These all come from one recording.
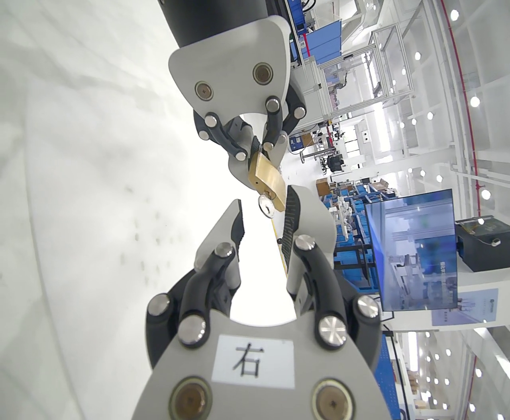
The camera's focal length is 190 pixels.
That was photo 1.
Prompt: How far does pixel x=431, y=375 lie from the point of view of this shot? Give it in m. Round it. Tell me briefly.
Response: It's 5.0m away.

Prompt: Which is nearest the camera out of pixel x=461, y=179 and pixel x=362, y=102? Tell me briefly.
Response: It looks like pixel x=362, y=102 is nearer.

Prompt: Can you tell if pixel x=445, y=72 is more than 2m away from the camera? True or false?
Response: True

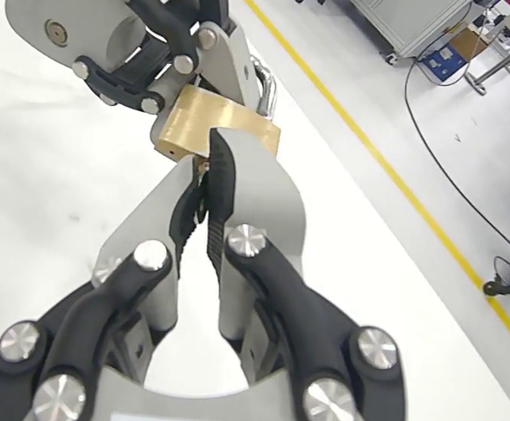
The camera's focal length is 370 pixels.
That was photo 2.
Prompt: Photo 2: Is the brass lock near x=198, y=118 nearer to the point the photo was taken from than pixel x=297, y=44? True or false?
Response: True

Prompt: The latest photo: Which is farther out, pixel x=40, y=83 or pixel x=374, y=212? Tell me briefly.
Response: It would be pixel x=374, y=212.

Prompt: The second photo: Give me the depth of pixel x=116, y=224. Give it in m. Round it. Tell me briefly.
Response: I'd say 0.3m.

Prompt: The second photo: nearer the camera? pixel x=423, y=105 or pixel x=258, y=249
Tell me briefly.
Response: The closer one is pixel x=258, y=249.

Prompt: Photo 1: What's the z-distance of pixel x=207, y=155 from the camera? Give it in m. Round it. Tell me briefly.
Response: Roughly 0.3m.

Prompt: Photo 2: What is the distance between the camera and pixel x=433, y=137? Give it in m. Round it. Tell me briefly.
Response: Estimated at 2.6m.

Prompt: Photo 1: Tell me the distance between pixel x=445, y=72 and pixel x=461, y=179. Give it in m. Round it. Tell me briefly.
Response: Approximately 2.7m.

